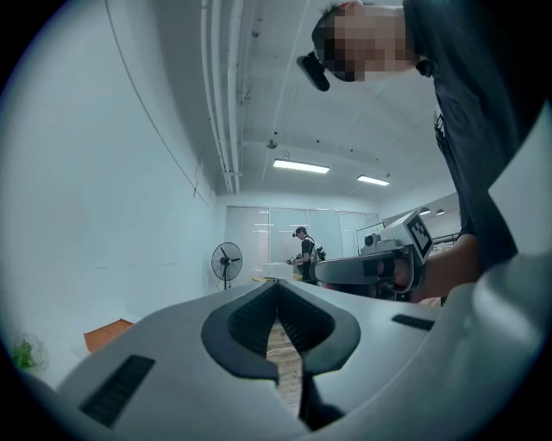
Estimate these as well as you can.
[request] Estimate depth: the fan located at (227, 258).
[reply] 2.53 meters.
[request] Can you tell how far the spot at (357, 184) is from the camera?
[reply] 4.19 meters.
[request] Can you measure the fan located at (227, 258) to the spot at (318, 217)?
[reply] 2.60 meters.
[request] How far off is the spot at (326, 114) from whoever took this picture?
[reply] 2.04 meters.
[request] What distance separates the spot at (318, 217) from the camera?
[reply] 3.58 meters.
